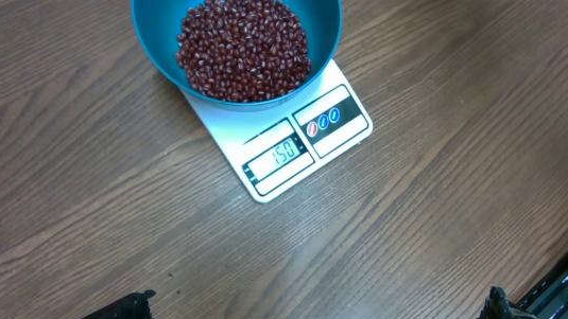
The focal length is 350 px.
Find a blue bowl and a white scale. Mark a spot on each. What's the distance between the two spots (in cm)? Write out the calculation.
Blue bowl: at (158, 15), depth ≈ 29.7 cm
White scale: at (279, 142), depth ≈ 35.6 cm
Offset in the image plane ≈ 14.2 cm
Depth offset = 35.6 − 29.7 = 5.9 cm
Distance = √(offset in the image plane² + depth offset²) = √(14.2² + 5.9²) = 15.4 cm
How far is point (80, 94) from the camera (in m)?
0.347
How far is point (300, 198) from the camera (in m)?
0.372
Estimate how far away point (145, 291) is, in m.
0.333
